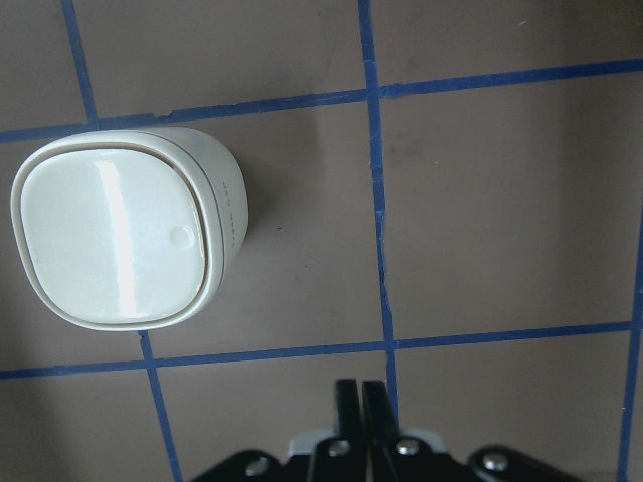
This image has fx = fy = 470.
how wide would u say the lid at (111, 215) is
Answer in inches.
4.4 in

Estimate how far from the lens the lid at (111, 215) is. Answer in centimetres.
28.2 cm

